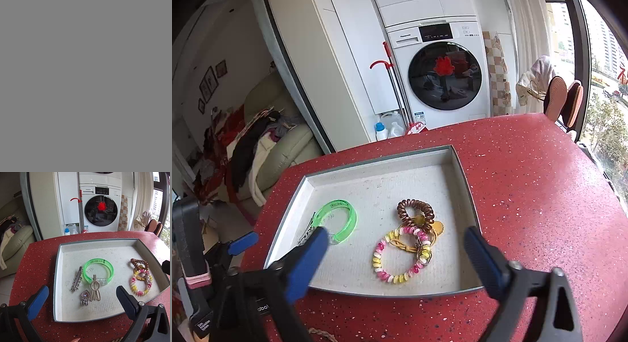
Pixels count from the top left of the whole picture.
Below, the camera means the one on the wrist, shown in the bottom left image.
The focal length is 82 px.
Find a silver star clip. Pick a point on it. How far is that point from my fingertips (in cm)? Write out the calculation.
Where the fingertips would meet: at (82, 283), depth ~ 13.1 cm
Silver star clip: at (76, 280), depth ~ 18.2 cm
Ahead = object depth - fingertip depth = 18.2 - 13.1 = 5.1 cm
Right of the fingertips ~ -1.2 cm
Down from the fingertips ~ 0.6 cm
Total distance = sqrt(ahead**2 + right**2 + down**2) = sqrt(5.1**2 + (-1.2)**2 + 0.6**2) = 5.3 cm
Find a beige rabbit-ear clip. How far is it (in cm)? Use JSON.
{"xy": [95, 290], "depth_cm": 15.8}
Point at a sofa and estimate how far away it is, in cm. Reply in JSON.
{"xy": [15, 241], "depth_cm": 55.1}
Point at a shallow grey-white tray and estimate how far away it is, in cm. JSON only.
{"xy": [57, 272], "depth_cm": 18.2}
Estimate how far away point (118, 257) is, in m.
0.233
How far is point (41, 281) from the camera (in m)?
0.198
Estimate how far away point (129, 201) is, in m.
0.932
